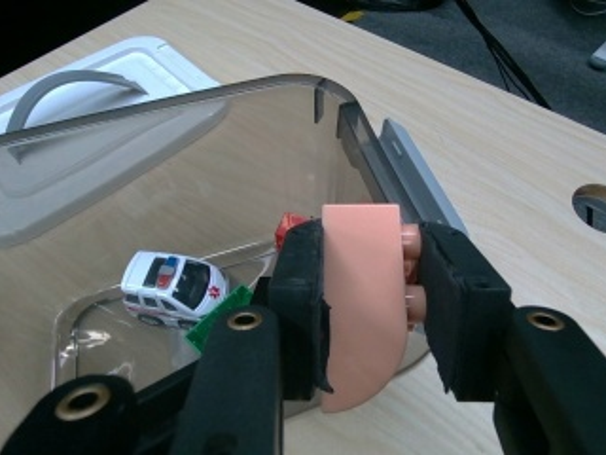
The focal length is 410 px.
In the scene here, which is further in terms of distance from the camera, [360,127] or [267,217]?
[267,217]

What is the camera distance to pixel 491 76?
1354mm

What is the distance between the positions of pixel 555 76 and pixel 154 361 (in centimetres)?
155.8

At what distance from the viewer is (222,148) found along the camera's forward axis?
0.25m

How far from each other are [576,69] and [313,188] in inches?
60.08

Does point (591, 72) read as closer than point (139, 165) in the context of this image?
No

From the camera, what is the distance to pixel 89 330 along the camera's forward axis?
0.29 m

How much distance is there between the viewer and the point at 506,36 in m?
1.48

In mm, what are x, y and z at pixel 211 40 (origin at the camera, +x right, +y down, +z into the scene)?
(-101, -207, 465)

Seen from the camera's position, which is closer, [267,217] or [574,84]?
[267,217]

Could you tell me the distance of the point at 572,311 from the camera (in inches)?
10.60

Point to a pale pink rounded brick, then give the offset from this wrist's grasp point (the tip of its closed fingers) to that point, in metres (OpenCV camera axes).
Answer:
[362, 292], offset (-0.004, 0.009, -0.015)

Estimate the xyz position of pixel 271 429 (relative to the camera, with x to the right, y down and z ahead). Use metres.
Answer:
(-0.004, 0.024, 0.049)

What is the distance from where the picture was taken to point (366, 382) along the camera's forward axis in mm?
94

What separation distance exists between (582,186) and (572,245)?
0.207ft

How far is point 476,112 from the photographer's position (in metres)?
0.38

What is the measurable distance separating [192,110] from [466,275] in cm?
18.7

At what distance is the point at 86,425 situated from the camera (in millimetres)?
55
